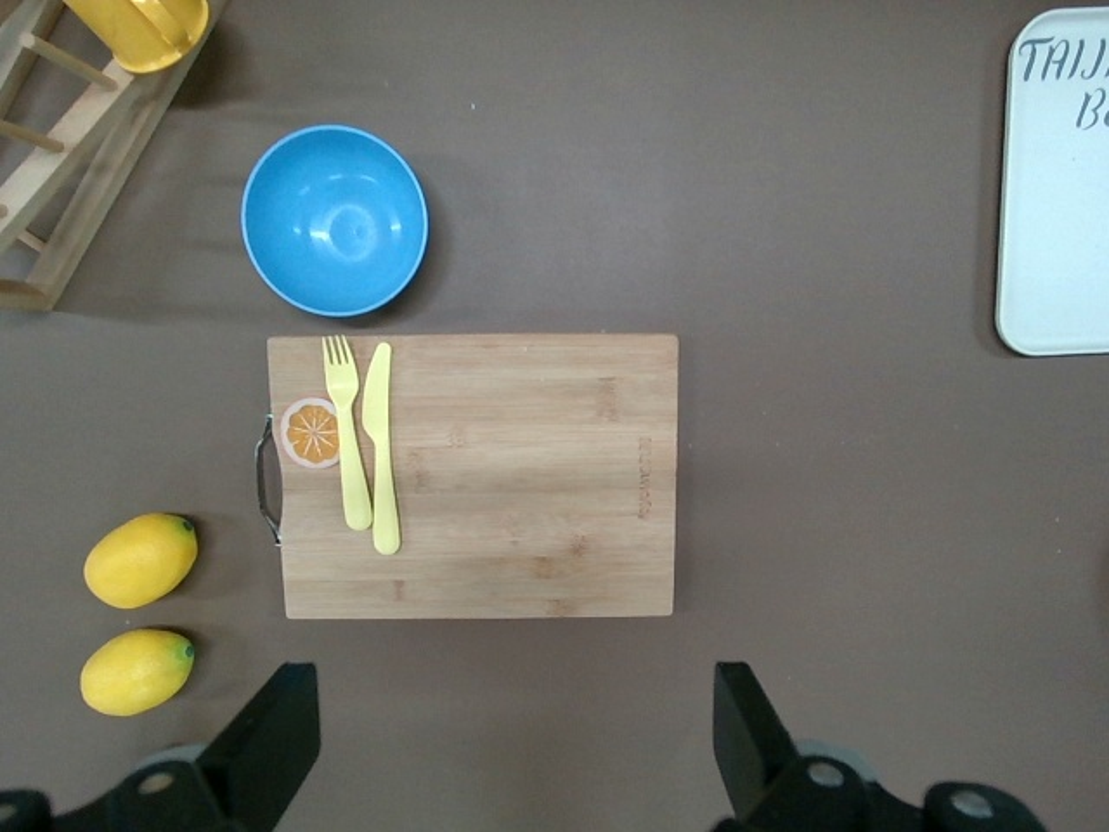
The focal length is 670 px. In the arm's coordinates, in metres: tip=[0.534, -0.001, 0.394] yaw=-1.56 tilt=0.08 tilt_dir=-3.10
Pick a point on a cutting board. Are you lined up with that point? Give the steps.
Cutting board: at (538, 441)
Where the gripper would land: (546, 419)
Error right in the picture ≈ -0.007 m
Error up in the picture ≈ -0.018 m
Picture right, in the arm's axes = (cos(yaw), sin(yaw)) = (cos(-1.56), sin(-1.56)) = (0.011, -1.000)
Picture up, in the arm's axes = (-sin(yaw), cos(yaw)) = (1.000, 0.011)
Move = error right * picture right + error up * picture up = -0.007 * (0.011, -1.000) + (-0.018) * (1.000, 0.011) = (-0.018, 0.007) m
Target = tip + move = (0.534, -0.001) + (-0.018, 0.007) = (0.516, 0.006) m
Length of the move = sqrt((-0.018)^2 + 0.007^2) = 0.019 m
Lined up (within 0.02 m)? 0.019 < 0.02, so yes
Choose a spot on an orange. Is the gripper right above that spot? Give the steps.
Orange: at (309, 425)
Where the gripper would land: (546, 419)
Error right in the picture ≈ -0.192 m
Error up in the picture ≈ -0.001 m
Picture right, in the arm's axes = (cos(yaw), sin(yaw)) = (cos(-1.56), sin(-1.56)) = (0.011, -1.000)
Picture up, in the arm's axes = (-sin(yaw), cos(yaw)) = (1.000, 0.011)
Move = error right * picture right + error up * picture up = -0.192 * (0.011, -1.000) + (-0.001) * (1.000, 0.011) = (-0.003, 0.192) m
Target = tip + move = (0.534, -0.001) + (-0.003, 0.192) = (0.531, 0.191) m
Length of the move = sqrt((-0.003)^2 + 0.192^2) = 0.192 m
Lined up (within 0.02 m)? 0.192 >= 0.02, so no
